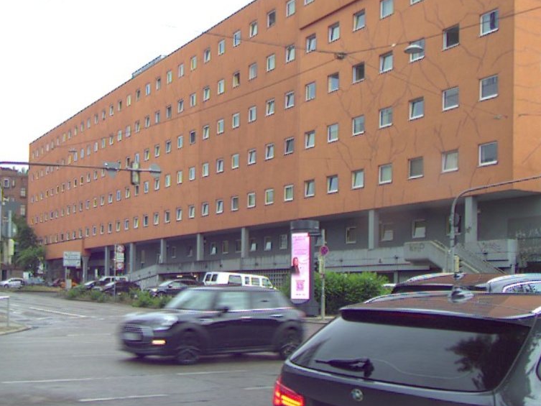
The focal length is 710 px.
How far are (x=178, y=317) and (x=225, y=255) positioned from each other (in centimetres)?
5648

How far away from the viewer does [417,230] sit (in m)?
56.2

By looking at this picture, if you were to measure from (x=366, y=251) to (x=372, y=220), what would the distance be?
2.33 m

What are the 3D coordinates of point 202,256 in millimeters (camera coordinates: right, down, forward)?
(-6969, 5307, 73455)

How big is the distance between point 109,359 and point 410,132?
4362 centimetres

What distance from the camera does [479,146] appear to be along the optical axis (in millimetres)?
49857

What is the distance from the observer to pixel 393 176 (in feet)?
177

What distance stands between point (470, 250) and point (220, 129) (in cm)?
3246

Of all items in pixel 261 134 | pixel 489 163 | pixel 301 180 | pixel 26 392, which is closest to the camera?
pixel 26 392

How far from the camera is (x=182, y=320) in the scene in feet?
44.5

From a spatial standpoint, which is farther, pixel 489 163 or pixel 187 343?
pixel 489 163

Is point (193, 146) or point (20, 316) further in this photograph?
point (193, 146)

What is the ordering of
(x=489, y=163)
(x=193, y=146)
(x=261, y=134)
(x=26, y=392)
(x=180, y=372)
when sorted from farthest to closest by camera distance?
1. (x=193, y=146)
2. (x=261, y=134)
3. (x=489, y=163)
4. (x=180, y=372)
5. (x=26, y=392)

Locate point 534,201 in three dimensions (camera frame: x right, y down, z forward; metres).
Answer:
(15.84, 0.12, 49.00)

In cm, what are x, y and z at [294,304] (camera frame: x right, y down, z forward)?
(11, 49, 362)

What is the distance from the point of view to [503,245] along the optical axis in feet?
153

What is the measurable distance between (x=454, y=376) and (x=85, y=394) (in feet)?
19.7

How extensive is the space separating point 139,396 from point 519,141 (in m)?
43.0

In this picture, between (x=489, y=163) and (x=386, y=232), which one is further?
(x=386, y=232)

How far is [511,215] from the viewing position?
5025 centimetres

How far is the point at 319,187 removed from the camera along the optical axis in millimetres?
60441

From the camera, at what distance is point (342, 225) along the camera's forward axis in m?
62.7

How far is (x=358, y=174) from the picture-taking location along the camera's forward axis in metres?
56.9
